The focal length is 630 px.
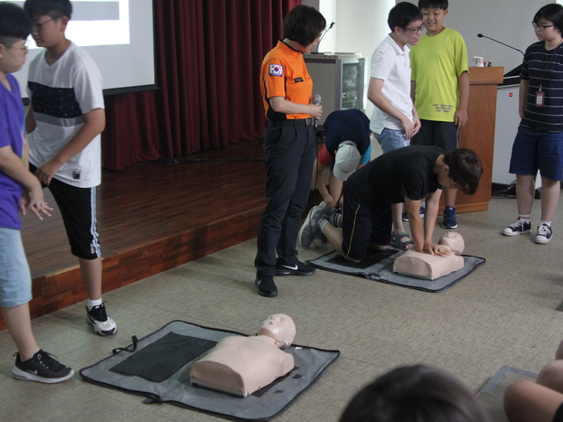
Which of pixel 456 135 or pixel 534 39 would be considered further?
pixel 534 39

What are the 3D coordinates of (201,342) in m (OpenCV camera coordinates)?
(-0.31, 0.50, 2.41)

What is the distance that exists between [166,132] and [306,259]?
2157 millimetres

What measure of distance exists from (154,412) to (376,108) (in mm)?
2292

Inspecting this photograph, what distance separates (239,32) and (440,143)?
8.69 ft

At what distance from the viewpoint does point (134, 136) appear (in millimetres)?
4922

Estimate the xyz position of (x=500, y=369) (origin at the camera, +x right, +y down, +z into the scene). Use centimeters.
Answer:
(76, 55, 222)

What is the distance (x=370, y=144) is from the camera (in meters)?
3.69

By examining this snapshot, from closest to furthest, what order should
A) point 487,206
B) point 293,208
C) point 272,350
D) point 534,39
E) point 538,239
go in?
point 272,350 → point 293,208 → point 538,239 → point 487,206 → point 534,39

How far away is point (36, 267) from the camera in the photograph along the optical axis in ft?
8.93

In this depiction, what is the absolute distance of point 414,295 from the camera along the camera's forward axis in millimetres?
2922

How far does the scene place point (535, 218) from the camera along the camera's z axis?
417cm

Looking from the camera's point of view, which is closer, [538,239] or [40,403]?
[40,403]

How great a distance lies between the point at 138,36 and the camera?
462 centimetres

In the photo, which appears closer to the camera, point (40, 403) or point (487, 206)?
point (40, 403)

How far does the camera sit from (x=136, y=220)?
3.47 meters

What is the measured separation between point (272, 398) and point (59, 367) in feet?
2.40

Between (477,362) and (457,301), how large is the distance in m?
0.61

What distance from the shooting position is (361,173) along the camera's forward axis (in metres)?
3.28

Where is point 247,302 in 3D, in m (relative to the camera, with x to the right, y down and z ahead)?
(-0.15, 0.41, 2.84)

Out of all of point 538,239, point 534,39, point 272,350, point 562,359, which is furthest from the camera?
point 534,39

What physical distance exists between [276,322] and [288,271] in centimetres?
85

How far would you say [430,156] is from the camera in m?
2.98
